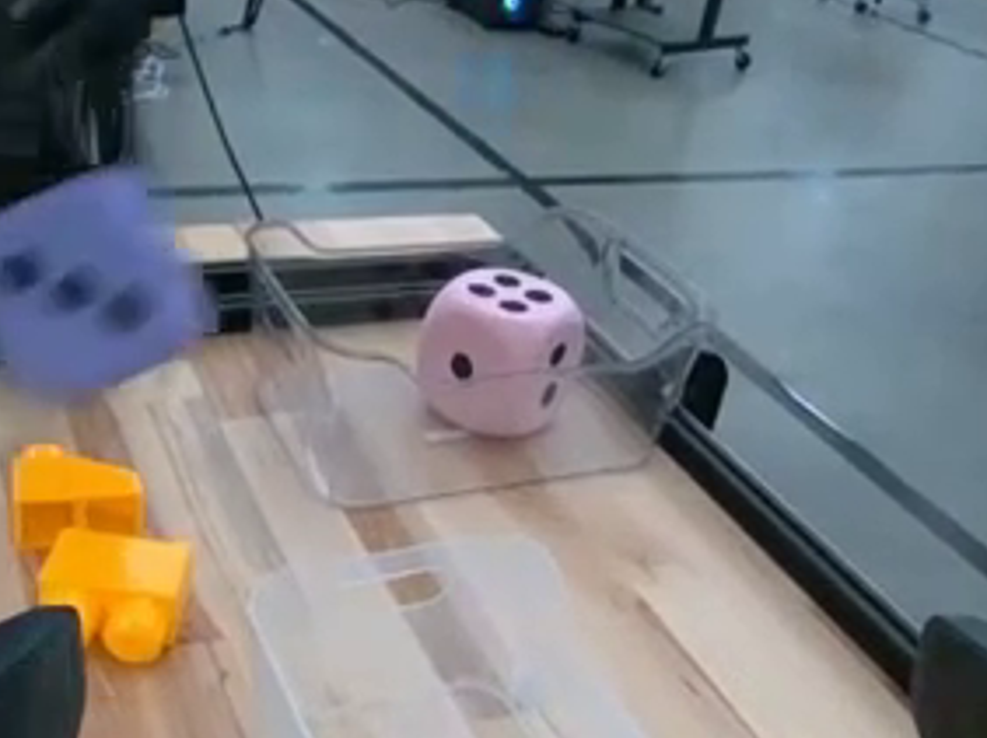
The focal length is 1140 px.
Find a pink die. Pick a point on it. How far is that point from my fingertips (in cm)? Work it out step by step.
Where the fingertips would meet: pixel (509, 659), depth ≈ 10.9 cm
Pink die: pixel (505, 323), depth ≈ 67.7 cm
Forward = object depth - fingertip depth = 67.7 - 10.9 = 56.8 cm
Right of the fingertips ≈ 5.3 cm
Down from the fingertips ≈ -10.2 cm
Total distance = √(forward² + right² + down²) = √(56.8² + 5.3² + (-10.2)²) = 58.0 cm
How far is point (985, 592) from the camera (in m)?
2.18
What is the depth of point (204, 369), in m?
0.75
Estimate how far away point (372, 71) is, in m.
4.57
